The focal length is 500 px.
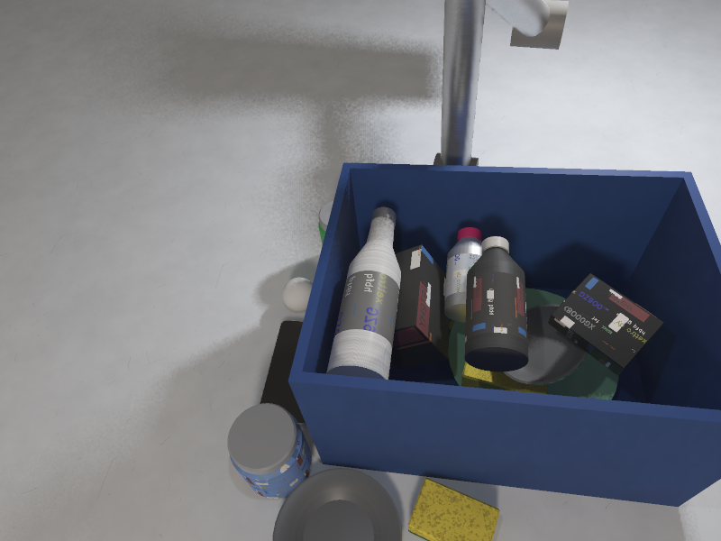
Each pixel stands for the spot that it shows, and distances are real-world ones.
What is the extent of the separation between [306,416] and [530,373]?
0.266m

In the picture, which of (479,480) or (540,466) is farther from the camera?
(479,480)

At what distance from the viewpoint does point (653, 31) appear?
1.189 metres

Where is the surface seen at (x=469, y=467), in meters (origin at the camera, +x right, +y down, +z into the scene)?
(0.119, 0.215, 0.550)

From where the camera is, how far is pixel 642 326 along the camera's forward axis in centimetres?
51.5

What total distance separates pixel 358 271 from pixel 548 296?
32.3 centimetres

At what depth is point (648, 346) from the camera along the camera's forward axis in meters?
0.630

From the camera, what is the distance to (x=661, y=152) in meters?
0.919

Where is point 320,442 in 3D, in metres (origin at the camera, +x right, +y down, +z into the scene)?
(-0.044, 0.189, 0.555)

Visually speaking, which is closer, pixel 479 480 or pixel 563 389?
pixel 479 480

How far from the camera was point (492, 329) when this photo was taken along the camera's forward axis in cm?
48.6

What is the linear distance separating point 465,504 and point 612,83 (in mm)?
933

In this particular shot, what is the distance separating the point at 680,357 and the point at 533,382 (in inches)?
6.30

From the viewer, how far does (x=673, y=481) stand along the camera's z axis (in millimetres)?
497

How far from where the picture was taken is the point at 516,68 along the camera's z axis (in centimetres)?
113.4

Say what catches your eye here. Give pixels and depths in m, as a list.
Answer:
- jar (269,450): 0.533 m
- box (420,311): 0.550 m
- ball (296,294): 0.724 m

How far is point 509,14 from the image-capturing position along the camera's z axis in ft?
1.794

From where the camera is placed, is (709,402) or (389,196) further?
(389,196)
